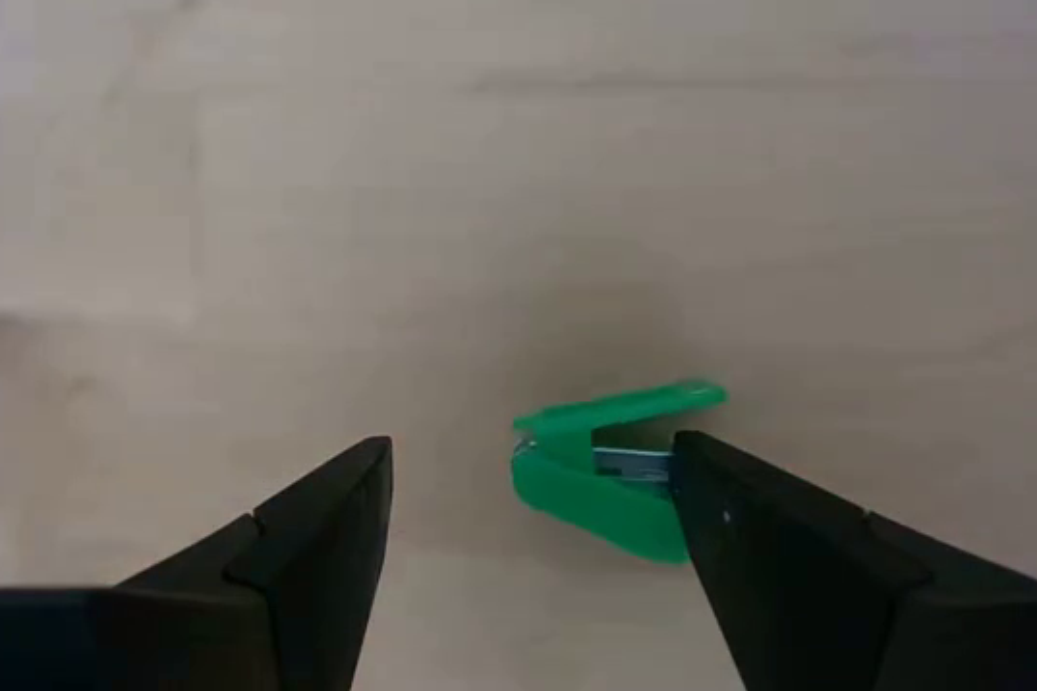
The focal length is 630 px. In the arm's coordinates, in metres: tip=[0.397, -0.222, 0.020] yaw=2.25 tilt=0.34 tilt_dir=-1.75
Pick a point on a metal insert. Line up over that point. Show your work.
Metal insert: pixel (638, 466)
Spot straight below the gripper: (536, 444)
Offset right in the picture ≈ 0.019 m
Offset up in the picture ≈ -0.004 m
Picture right, in the arm's axes = (cos(yaw), sin(yaw)) = (cos(2.25), sin(2.25)) = (-0.628, 0.778)
Picture up, in the arm's axes = (-sin(yaw), cos(yaw)) = (-0.778, -0.628)
Move = offset right × picture right + offset up × picture up = 0.019 × (-0.628, 0.778) + (-0.004) × (-0.778, -0.628) = (-0.009, 0.017) m
Goal = tip + move = (0.397, -0.222) + (-0.009, 0.017) = (0.388, -0.205) m
Distance to move = √((-0.009)² + 0.017²) = 0.019 m
Lined up before moving (within 0.02 m)? 0.019 < 0.02, so yes
